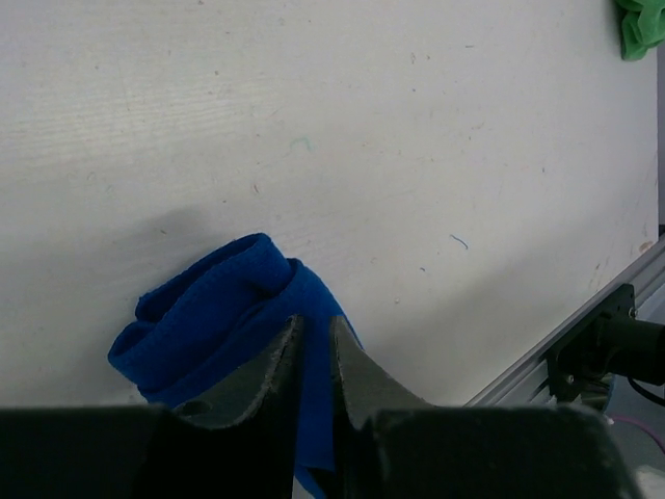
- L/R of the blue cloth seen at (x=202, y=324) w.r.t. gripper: left
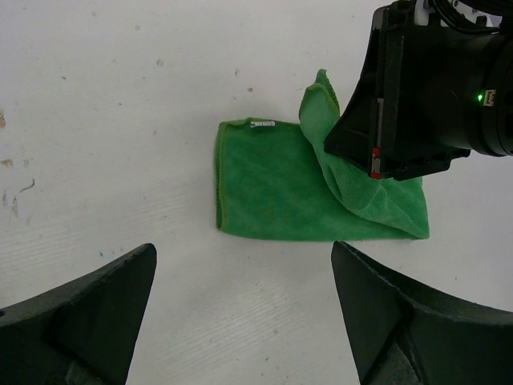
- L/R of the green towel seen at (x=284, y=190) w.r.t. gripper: right
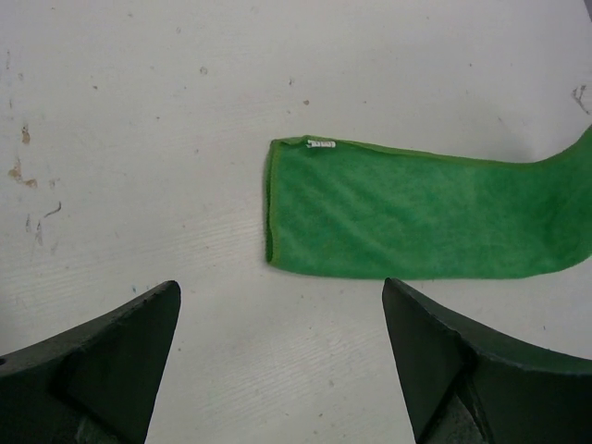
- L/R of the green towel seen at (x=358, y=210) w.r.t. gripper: right
